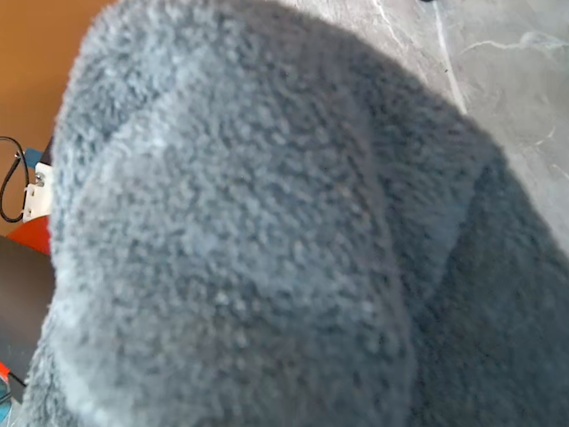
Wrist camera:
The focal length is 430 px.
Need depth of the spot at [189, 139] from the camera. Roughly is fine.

2 in.

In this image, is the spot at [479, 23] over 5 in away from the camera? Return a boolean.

True

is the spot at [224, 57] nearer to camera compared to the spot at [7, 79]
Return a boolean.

True

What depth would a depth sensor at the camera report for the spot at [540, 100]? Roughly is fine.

12 in.

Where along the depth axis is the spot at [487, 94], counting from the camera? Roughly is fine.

12 in.

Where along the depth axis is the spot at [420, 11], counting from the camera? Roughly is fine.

14 in.

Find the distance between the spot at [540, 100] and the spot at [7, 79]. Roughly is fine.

19 in.

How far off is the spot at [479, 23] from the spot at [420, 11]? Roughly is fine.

2 in.

